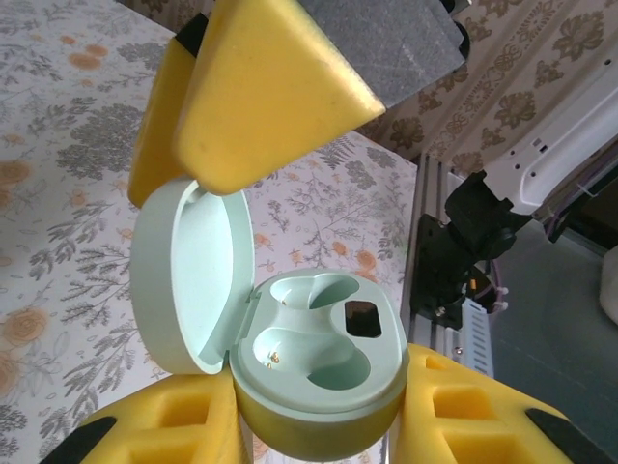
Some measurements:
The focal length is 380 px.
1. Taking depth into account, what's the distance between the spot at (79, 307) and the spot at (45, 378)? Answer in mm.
About 60 millimeters.
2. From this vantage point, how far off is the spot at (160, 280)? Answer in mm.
About 60 millimeters.
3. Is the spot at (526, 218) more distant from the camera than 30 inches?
No.
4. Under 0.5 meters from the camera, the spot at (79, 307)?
Yes.
